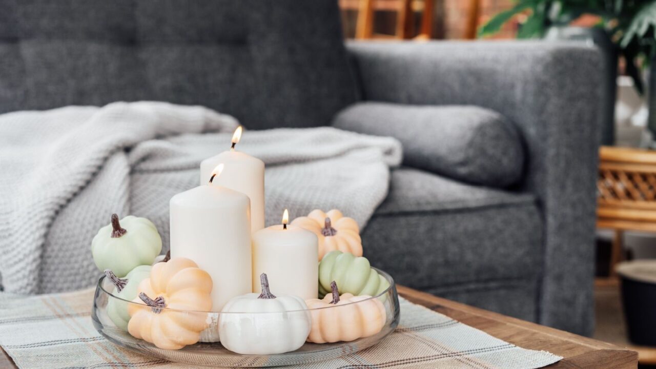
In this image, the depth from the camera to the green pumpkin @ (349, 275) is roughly 1018 mm.
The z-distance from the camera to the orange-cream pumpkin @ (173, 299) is 932 mm.
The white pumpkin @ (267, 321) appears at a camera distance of 912 mm.
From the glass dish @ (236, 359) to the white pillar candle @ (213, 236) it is 111 mm.
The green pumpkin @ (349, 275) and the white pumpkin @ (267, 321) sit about 129 mm from each other.
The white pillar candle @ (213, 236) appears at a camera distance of 968 mm.
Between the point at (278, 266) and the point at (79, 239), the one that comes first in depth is the point at (278, 266).
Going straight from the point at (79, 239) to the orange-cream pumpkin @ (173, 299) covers 573 mm.
